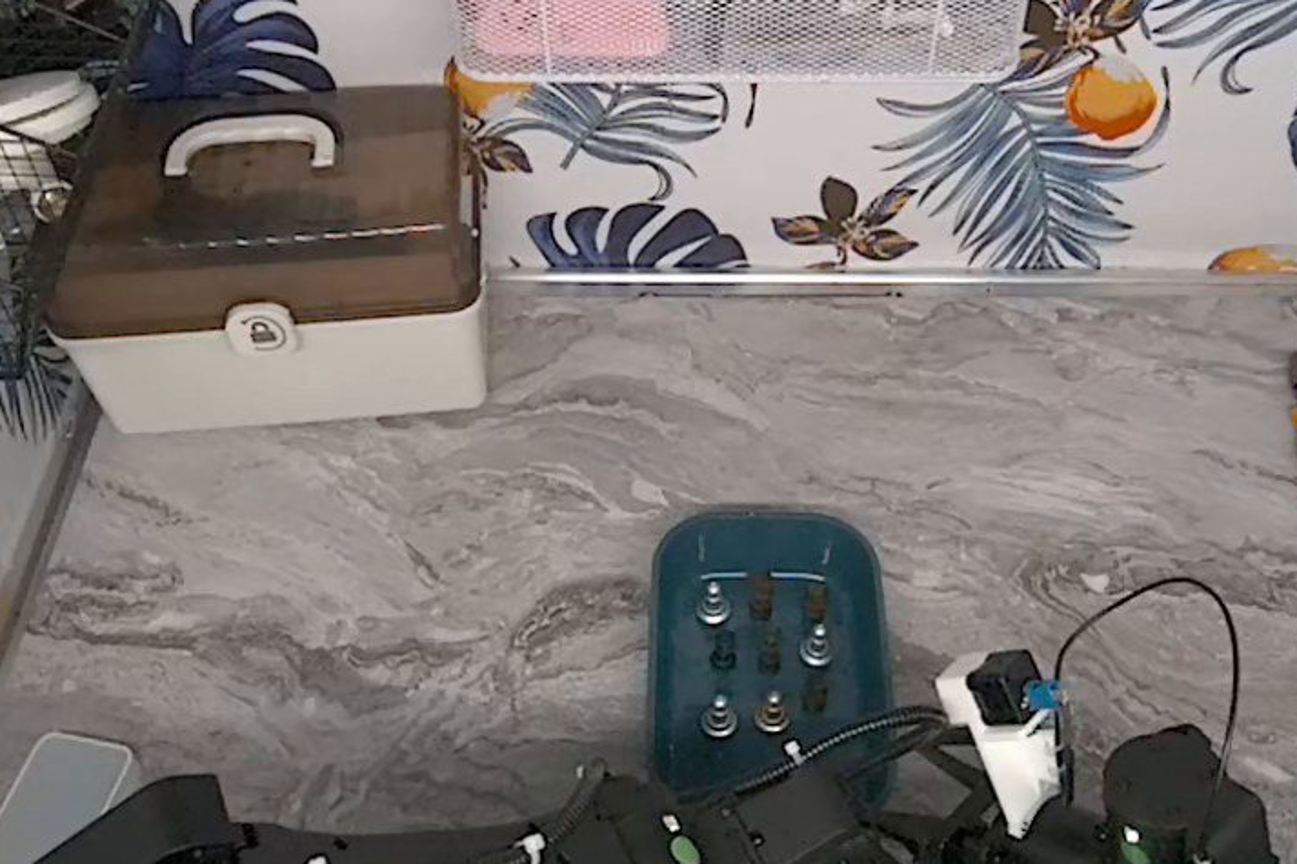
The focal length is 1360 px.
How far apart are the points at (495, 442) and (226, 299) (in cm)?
24.6
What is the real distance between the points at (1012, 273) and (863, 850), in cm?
74.3
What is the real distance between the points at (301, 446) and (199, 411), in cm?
8.9
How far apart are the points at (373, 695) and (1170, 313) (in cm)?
76.5
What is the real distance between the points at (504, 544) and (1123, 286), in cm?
63.3
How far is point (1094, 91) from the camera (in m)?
1.11
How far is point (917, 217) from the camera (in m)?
1.22
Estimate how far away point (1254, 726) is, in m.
0.96
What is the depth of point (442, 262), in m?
1.03
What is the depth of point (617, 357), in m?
1.19
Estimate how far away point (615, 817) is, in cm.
60.3
